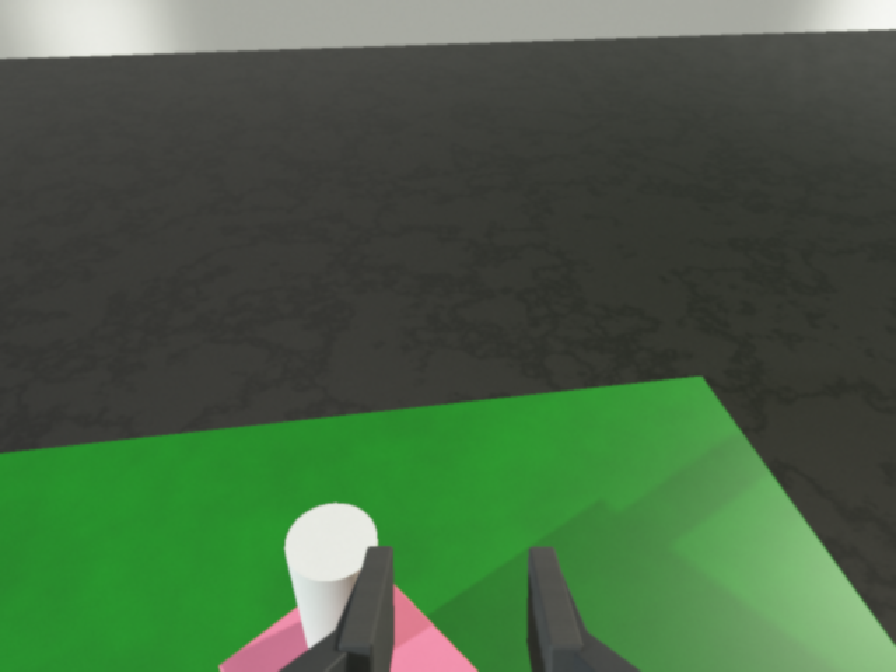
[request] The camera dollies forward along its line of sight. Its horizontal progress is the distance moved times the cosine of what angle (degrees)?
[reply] 38°
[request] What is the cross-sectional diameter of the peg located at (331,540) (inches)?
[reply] 1.0 inches
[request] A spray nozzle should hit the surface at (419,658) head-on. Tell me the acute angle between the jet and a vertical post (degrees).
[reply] 0°
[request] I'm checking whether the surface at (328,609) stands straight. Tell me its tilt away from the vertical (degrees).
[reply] 0°
